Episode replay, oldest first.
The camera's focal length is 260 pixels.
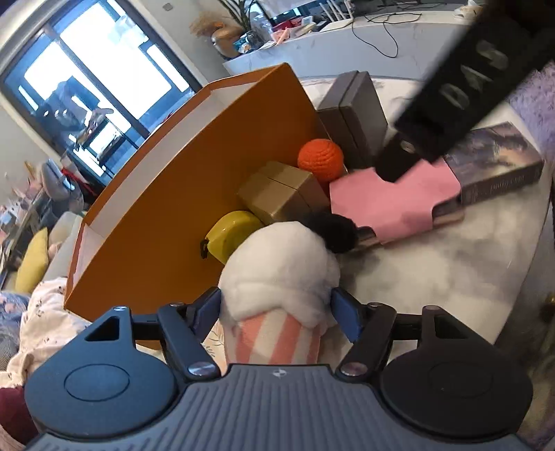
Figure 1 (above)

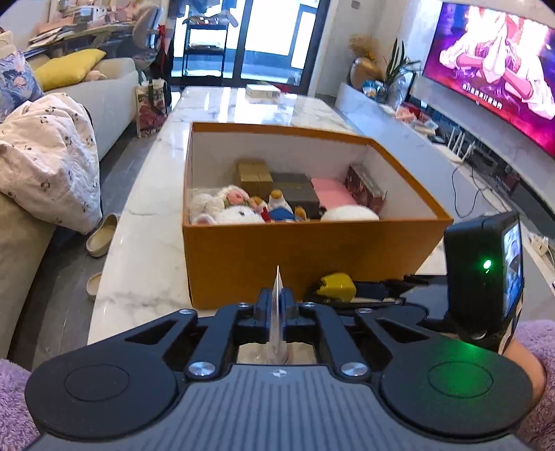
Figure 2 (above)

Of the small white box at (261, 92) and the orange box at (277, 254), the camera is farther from the small white box.
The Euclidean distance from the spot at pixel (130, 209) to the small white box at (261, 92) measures 74 cm.
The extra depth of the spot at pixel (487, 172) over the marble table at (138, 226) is 79 cm.
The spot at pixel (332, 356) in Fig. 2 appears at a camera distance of 7 cm.
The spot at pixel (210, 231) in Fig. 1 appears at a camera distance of 22 cm.
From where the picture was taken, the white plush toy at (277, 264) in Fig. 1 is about 13 cm away.
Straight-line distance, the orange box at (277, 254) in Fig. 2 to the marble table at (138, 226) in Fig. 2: 22 cm.
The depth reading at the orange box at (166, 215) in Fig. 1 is 20 cm.
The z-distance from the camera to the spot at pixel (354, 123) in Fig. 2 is 223 cm.
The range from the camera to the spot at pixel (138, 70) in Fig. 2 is 123 cm.
